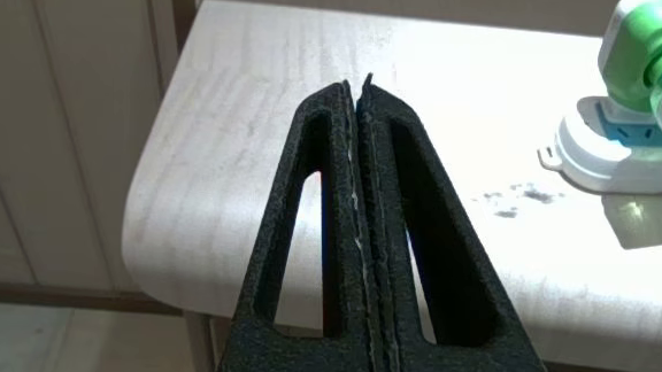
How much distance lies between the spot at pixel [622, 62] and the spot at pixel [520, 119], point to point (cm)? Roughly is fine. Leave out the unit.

9

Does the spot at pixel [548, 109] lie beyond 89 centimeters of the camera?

No.

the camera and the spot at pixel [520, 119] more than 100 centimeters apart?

No.

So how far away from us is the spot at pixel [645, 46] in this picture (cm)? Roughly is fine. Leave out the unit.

37

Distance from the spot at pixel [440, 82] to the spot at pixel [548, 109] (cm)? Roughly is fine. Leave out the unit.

7

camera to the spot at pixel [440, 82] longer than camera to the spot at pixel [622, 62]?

Yes.

